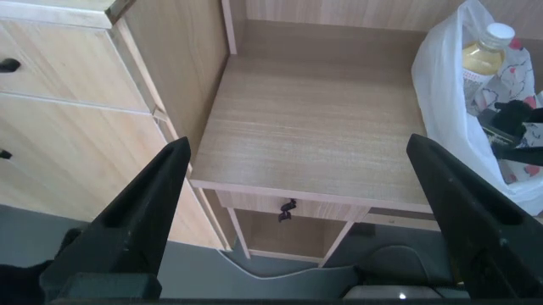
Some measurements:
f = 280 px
The camera's distance to point (338, 211) comes out to 52.4 cm.
For point (501, 178) versus point (15, 142), closer to the camera is point (501, 178).
Along the camera's viewing axis, point (225, 146) is 48.1 cm out.
Looking through the camera, point (467, 90) is about 44.0 cm away.
For point (482, 36) versus point (353, 40), the deeper object is point (353, 40).
